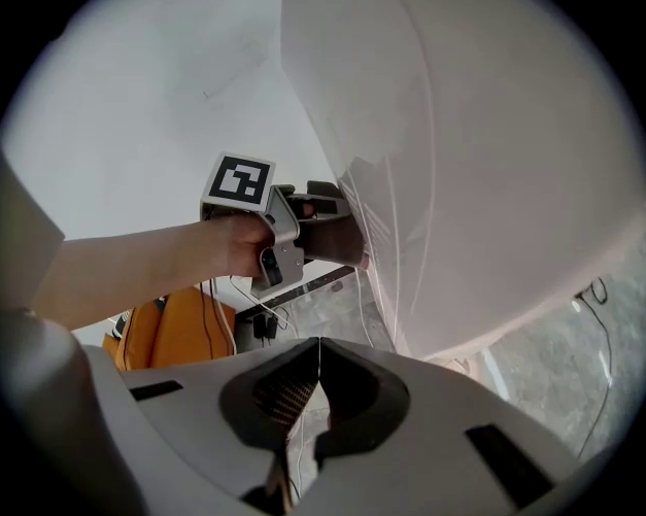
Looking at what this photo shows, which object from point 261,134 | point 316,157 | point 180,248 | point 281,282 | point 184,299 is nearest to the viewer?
point 180,248

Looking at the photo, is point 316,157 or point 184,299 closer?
point 316,157

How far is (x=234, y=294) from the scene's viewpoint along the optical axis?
31.73 inches

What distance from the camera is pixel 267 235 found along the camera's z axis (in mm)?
161

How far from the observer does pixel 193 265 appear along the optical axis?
0.125 meters

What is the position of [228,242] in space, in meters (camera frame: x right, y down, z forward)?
(-0.094, -0.015, 0.140)

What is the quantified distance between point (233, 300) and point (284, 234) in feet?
2.952

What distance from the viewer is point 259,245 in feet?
0.541

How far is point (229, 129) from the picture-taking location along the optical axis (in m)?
0.308

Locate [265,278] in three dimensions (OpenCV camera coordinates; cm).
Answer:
(-6.9, 2.4, 17.8)

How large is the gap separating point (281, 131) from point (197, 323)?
99.4cm

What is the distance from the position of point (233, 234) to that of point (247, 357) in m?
0.116

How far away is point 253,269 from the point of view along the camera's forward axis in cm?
16.7

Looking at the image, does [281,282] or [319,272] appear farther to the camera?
[319,272]

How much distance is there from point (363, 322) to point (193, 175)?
35.33 inches

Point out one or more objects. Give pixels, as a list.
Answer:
- dispenser (471, 150)

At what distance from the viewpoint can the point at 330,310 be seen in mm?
812

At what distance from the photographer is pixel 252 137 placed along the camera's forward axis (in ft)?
1.119
